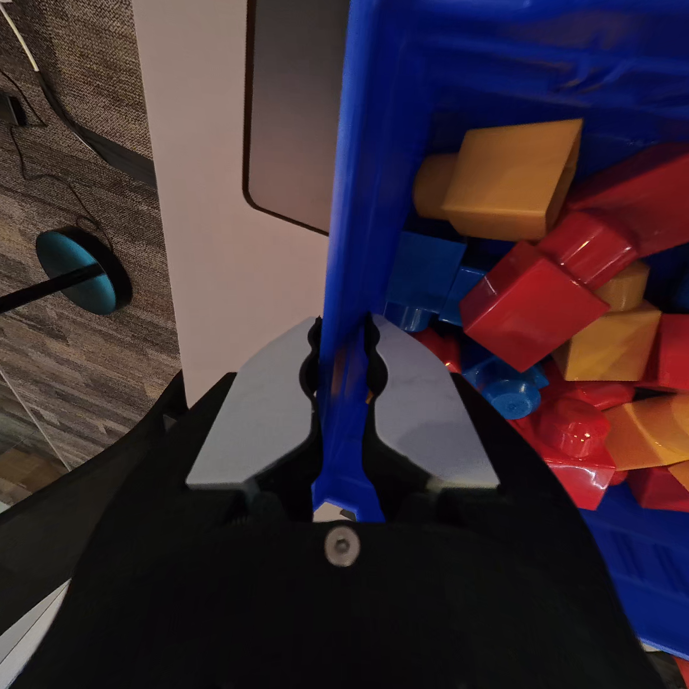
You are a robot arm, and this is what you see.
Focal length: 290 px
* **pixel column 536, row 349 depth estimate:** 121 millimetres
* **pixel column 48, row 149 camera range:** 1012 millimetres
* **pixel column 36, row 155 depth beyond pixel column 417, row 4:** 979 millimetres
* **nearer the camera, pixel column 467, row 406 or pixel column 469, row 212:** pixel column 467, row 406
